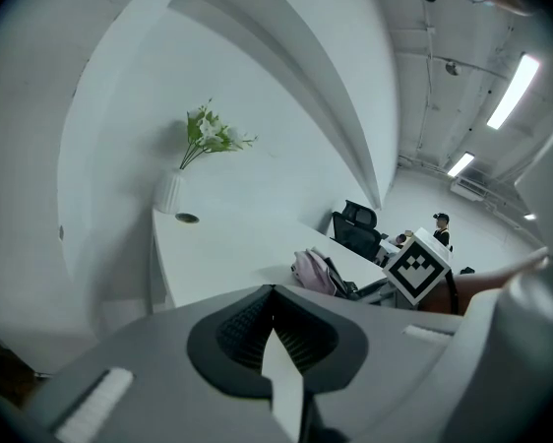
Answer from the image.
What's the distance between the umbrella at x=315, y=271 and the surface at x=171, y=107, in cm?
52.0 cm

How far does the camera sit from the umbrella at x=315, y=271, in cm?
25.7 cm

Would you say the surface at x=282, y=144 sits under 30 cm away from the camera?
no

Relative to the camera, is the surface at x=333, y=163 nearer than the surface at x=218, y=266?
no

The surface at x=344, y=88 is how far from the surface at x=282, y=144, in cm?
40.5 cm

